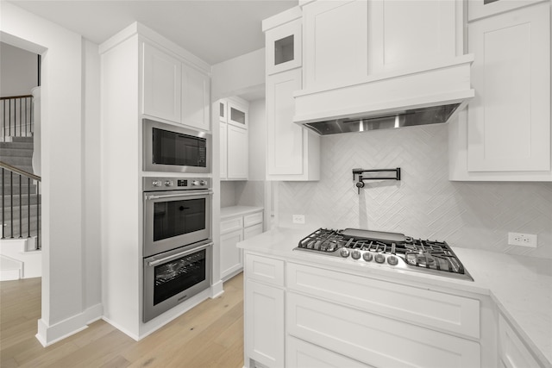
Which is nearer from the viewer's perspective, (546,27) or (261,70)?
(546,27)

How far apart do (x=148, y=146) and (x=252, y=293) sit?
1.56 m

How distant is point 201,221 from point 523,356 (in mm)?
2532

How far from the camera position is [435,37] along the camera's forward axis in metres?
1.34

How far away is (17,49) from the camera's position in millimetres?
3797

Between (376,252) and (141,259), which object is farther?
(141,259)

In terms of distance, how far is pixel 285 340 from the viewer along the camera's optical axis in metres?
1.56

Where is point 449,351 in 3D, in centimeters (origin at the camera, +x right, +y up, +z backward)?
(82, -79, -111)

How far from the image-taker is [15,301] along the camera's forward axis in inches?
103

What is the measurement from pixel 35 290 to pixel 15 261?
72 centimetres

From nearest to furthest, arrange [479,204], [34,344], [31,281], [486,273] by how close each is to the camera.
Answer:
1. [486,273]
2. [479,204]
3. [34,344]
4. [31,281]

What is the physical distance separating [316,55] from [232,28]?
0.98 m

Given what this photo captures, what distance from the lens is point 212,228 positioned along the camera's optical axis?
2842 mm

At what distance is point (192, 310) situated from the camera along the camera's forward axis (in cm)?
255

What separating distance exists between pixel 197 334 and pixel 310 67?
8.07ft

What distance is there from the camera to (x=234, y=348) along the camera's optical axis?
197cm

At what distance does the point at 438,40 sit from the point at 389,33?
279 millimetres

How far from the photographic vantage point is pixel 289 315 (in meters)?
1.54

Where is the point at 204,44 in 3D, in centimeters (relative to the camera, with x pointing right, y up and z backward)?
(-73, 143, -240)

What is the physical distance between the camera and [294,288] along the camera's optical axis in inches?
60.0

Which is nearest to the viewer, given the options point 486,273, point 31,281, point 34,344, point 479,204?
point 486,273

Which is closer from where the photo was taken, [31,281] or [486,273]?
[486,273]

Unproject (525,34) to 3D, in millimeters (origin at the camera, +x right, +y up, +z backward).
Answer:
(1289, 770, -1213)
